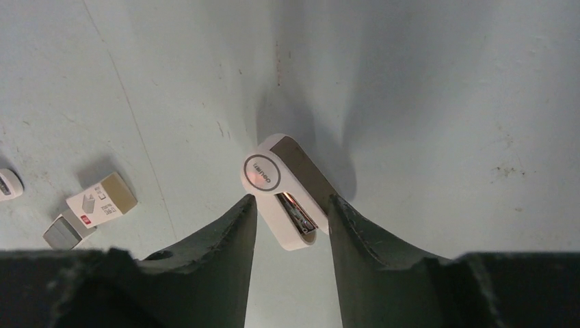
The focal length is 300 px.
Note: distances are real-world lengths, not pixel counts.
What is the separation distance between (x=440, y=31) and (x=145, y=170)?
205mm

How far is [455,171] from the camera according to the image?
0.480ft

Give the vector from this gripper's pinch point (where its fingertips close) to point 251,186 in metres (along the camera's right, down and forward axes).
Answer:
(-0.021, -0.006, 0.009)

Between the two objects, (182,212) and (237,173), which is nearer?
(237,173)

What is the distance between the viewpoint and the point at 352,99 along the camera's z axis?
149 mm

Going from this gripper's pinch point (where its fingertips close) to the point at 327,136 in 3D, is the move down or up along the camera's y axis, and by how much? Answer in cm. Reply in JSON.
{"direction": "up", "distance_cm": 3.3}

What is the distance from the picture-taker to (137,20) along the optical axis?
0.563ft

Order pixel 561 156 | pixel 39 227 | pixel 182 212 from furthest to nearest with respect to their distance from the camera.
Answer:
pixel 39 227, pixel 182 212, pixel 561 156

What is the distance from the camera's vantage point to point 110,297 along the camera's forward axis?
0.124 feet

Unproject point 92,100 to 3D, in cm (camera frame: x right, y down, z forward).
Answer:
(-14.3, -4.6, 20.8)

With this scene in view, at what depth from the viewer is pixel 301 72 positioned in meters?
0.152

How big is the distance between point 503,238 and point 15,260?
18.6 cm

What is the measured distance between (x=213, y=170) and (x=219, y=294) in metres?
0.129

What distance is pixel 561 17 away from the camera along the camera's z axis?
11.2cm

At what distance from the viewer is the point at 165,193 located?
0.220 meters

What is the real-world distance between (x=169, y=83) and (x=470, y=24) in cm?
16.2

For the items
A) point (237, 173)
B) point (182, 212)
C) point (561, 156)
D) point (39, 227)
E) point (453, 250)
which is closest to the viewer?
point (561, 156)

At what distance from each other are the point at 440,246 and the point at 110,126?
0.763 ft

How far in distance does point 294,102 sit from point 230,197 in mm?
82

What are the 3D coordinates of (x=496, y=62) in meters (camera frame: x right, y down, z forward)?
(0.087, -0.043, 0.124)

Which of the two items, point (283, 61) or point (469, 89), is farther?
point (283, 61)

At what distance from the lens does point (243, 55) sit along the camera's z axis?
159mm

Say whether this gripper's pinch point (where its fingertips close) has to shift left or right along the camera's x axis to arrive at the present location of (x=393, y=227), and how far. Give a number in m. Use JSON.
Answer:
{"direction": "right", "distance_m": 0.059}

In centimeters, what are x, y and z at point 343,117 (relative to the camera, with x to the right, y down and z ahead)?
(2.7, -2.5, 15.4)

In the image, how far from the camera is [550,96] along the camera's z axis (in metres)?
0.122

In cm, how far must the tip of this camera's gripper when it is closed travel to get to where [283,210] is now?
1.4

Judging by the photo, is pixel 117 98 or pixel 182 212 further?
pixel 182 212
